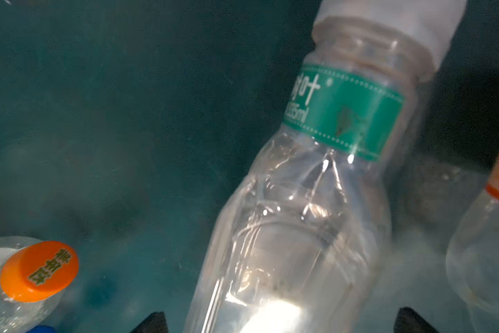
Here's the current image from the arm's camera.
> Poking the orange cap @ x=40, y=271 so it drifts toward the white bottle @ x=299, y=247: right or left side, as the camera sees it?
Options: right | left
left
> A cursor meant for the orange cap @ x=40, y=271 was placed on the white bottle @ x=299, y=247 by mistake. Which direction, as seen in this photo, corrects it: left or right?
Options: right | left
left
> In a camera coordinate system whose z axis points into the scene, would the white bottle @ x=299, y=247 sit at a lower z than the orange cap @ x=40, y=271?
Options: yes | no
yes
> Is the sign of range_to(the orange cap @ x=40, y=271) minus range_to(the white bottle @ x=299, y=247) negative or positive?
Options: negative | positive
positive
